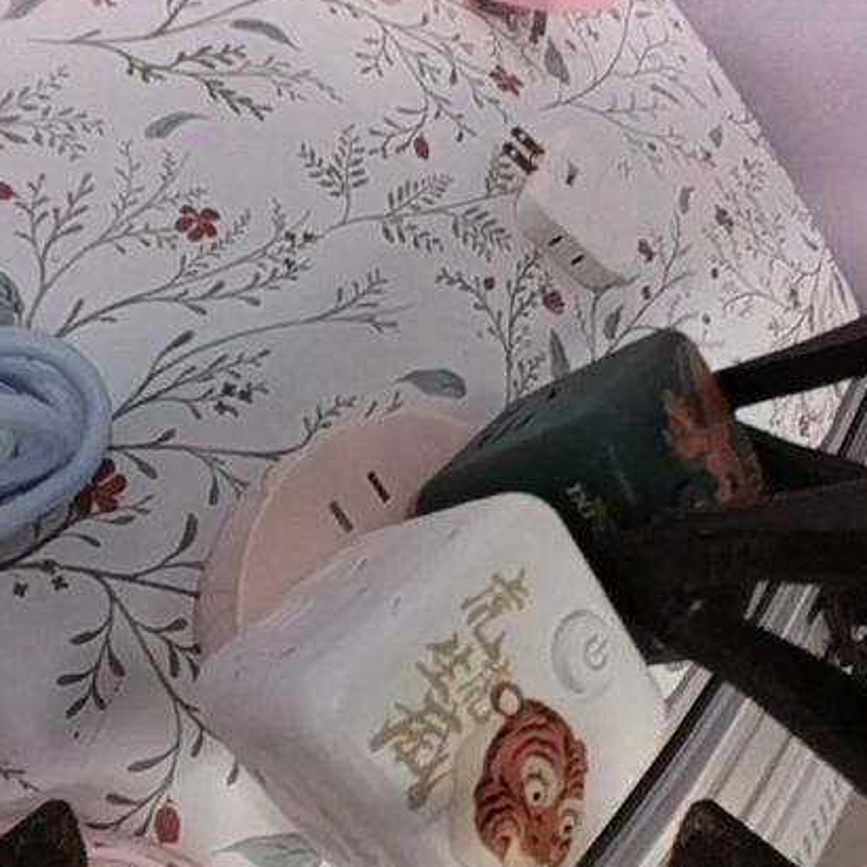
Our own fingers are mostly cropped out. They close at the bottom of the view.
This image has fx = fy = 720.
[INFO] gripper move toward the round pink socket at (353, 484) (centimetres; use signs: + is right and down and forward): (-0.6, -1.6, +9.0)
